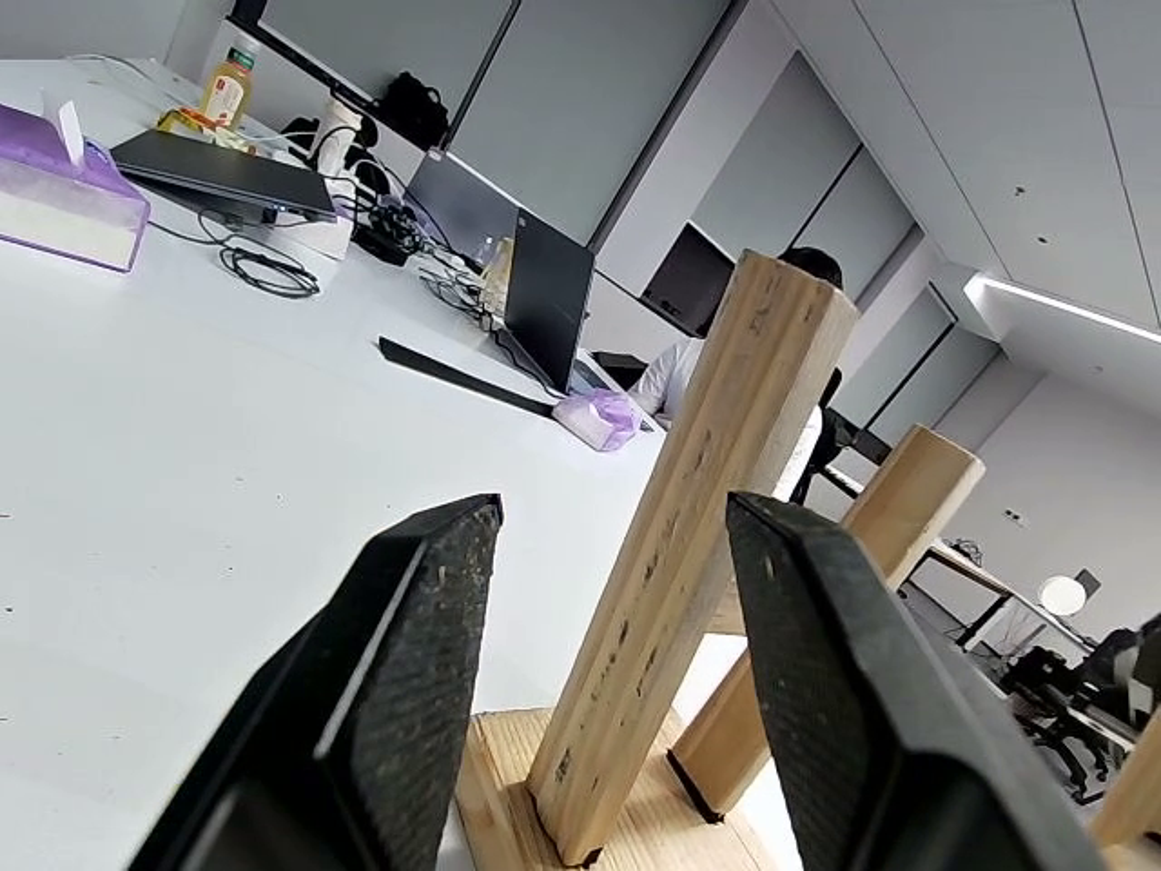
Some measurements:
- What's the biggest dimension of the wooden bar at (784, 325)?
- 7.5 in
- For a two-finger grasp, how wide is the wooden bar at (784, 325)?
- 1.2 in
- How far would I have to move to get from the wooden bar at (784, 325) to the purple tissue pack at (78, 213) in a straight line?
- 19.9 in
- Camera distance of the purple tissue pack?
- 15.2 in
